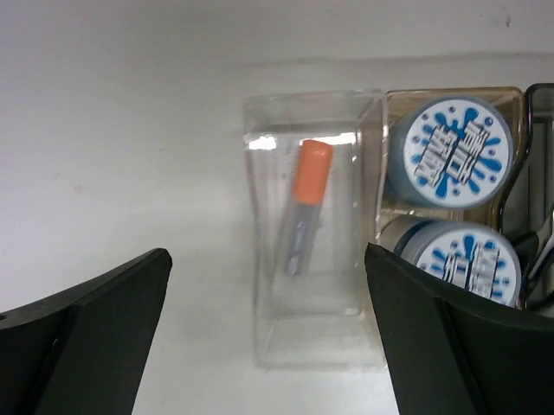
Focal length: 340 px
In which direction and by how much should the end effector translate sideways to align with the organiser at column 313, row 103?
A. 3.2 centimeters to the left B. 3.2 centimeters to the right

B

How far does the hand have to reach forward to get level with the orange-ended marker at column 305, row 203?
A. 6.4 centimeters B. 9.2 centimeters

B

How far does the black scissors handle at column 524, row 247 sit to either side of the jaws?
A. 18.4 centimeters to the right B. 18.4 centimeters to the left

A

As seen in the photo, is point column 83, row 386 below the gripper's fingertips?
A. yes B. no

A

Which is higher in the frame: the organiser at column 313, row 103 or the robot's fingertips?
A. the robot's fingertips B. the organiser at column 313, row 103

B

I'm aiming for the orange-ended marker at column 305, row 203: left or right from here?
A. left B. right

B

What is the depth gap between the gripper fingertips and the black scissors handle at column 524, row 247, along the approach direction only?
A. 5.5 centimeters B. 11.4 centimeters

A

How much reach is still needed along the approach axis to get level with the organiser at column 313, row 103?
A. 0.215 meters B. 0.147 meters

B

